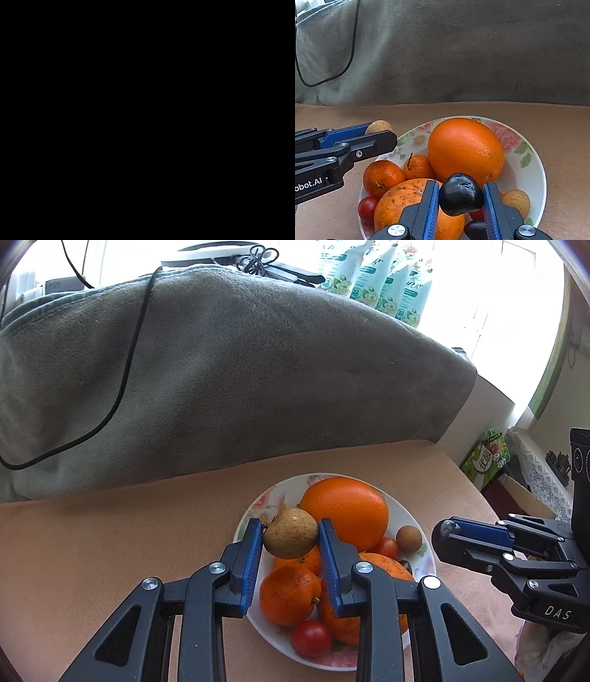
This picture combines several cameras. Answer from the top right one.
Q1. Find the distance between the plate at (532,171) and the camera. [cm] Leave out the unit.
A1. 18

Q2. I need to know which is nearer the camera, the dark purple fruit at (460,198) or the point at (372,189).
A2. dark purple fruit at (460,198)

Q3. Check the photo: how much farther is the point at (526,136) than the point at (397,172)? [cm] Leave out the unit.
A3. 4

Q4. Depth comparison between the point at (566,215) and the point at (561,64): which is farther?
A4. point at (561,64)

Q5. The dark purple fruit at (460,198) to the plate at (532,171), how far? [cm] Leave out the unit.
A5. 10

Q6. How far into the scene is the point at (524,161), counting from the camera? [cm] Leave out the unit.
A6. 19

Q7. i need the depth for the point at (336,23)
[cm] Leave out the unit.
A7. 27

